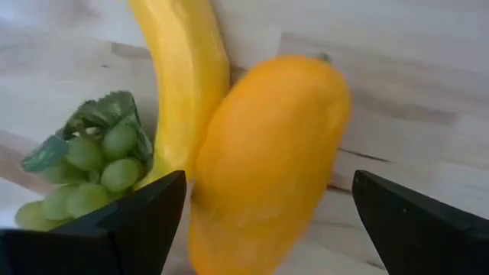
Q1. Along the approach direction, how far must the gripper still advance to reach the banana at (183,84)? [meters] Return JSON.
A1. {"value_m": 0.032}

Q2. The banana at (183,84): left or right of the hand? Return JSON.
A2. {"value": "left"}

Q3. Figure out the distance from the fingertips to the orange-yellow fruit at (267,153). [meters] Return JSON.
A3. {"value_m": 0.017}

